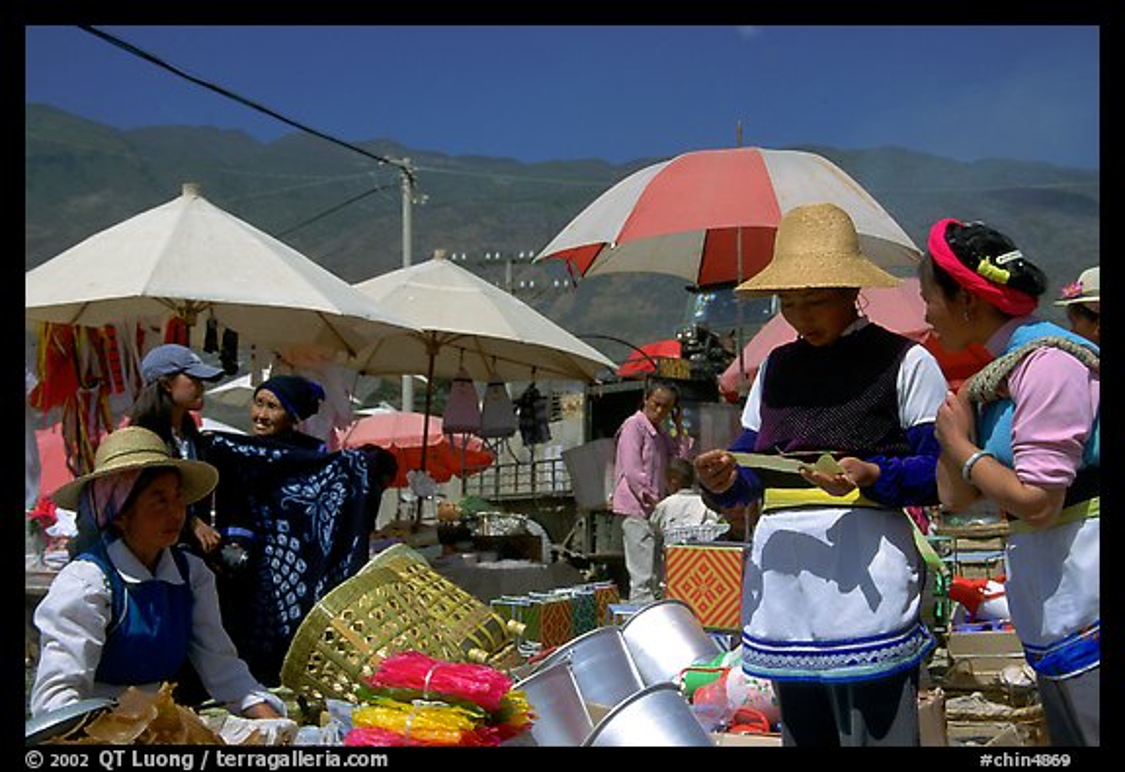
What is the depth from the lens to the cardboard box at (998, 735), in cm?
399.6
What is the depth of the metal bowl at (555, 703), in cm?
333.0
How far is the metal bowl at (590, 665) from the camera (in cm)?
359.8
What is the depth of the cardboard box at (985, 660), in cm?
480.1
